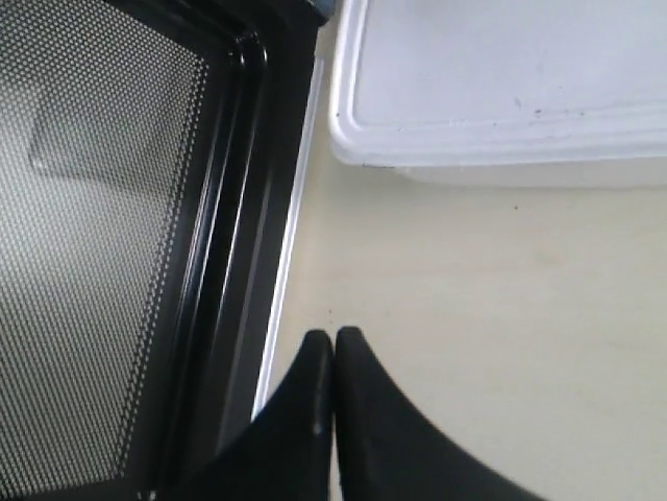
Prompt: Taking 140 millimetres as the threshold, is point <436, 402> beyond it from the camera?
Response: yep

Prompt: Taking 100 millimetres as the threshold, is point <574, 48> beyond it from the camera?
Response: yep

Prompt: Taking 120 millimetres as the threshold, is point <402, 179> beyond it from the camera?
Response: yep

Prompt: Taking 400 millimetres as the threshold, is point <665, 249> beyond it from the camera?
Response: nope

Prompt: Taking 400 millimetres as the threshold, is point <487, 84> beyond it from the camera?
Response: nope

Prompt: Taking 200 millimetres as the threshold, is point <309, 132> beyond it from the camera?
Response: yep

